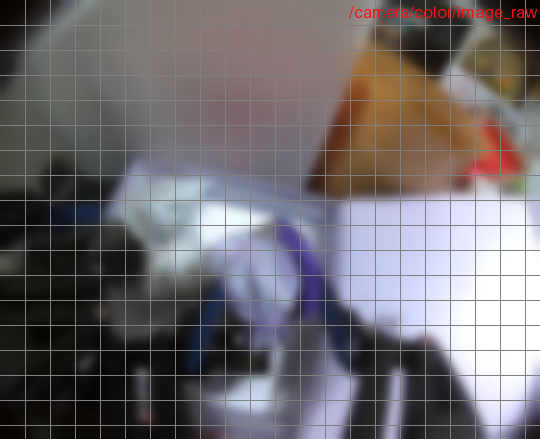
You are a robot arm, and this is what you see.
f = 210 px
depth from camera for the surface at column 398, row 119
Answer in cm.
11.3 cm
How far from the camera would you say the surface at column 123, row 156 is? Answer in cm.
18.3 cm
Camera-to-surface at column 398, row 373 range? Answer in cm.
9.8 cm
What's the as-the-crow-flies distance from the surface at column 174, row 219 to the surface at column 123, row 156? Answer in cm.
12.7 cm
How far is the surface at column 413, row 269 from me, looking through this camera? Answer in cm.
12.7 cm
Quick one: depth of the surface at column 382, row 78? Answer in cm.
10.5 cm
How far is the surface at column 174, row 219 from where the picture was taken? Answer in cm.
15.0 cm
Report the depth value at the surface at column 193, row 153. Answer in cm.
17.1 cm
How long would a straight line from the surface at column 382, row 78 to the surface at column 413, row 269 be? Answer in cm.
14.7 cm
